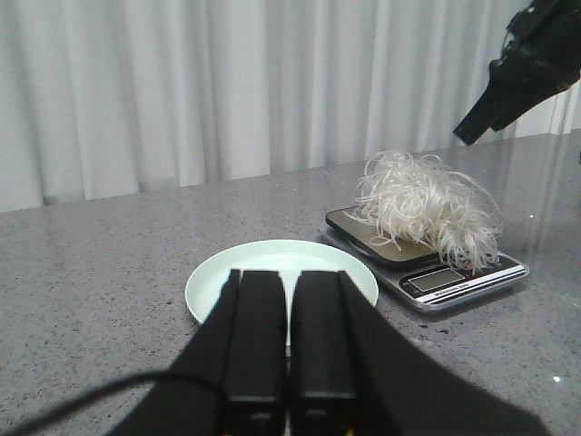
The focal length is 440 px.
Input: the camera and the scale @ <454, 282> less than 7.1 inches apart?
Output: No
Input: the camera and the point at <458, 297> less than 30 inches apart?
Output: Yes
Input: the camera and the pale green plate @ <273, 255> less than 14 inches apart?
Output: No
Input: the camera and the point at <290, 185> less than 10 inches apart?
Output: No
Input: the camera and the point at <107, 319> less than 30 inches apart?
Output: Yes
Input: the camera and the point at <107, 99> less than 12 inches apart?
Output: No
